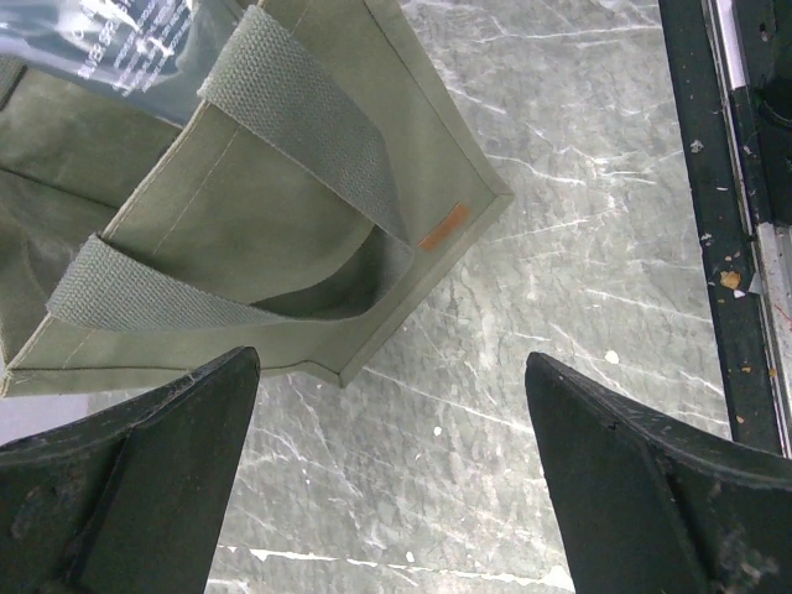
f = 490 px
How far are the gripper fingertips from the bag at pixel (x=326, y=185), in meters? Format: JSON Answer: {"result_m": 0.116}
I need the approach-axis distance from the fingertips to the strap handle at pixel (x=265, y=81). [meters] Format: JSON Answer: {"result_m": 0.101}
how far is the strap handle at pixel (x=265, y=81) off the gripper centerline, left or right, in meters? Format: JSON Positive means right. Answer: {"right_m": -0.052}
